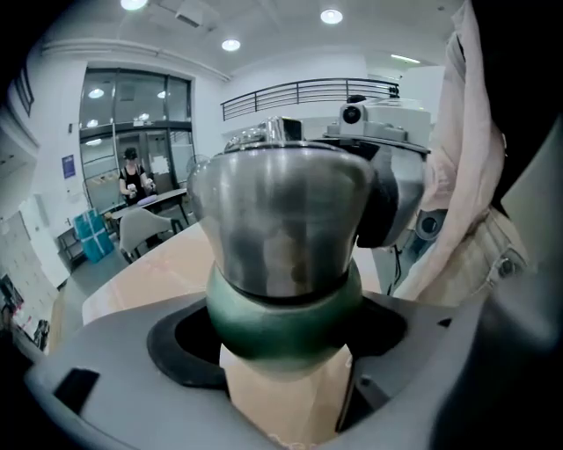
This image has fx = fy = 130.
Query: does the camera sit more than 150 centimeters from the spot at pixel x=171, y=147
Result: yes
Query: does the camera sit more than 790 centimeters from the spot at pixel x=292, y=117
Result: no
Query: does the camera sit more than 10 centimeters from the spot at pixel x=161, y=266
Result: yes
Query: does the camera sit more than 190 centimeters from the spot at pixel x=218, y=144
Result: yes
